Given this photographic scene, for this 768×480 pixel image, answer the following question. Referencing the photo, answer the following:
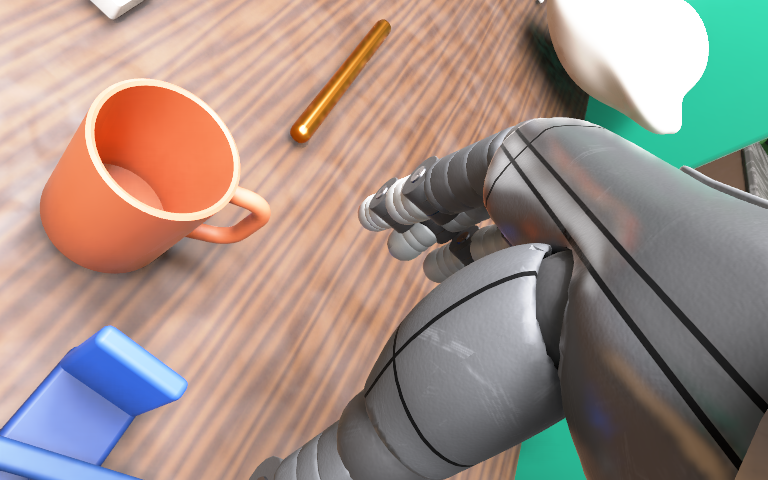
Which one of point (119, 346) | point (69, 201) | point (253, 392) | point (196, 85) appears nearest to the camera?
point (119, 346)

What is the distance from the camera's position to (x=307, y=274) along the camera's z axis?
0.451m

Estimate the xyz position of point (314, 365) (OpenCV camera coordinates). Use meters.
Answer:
(-0.051, 0.091, 0.426)

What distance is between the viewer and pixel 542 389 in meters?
0.076

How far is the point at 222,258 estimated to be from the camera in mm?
407

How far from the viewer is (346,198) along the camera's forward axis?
20.05 inches

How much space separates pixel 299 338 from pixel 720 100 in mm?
991

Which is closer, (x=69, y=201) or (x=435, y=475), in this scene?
(x=435, y=475)

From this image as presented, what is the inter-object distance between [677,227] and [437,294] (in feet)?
0.110

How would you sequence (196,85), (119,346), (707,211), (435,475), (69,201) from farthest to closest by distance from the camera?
(196,85) > (69,201) > (119,346) > (435,475) > (707,211)

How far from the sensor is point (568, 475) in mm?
575

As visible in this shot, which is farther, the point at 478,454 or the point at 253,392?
the point at 253,392

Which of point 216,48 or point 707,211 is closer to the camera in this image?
point 707,211

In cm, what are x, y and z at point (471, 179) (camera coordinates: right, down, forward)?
(1.9, -1.3, 13.0)

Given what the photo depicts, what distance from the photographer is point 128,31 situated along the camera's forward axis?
0.421 m

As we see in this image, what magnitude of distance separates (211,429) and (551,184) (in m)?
0.325

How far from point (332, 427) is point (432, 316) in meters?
0.032

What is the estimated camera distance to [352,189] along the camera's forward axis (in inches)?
20.41

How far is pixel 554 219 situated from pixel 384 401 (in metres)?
0.037

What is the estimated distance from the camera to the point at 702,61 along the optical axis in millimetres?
860

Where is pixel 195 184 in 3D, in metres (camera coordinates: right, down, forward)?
(-0.114, -0.034, 0.353)

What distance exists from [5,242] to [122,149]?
0.083 meters

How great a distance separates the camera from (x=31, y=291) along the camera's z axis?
1.050 ft
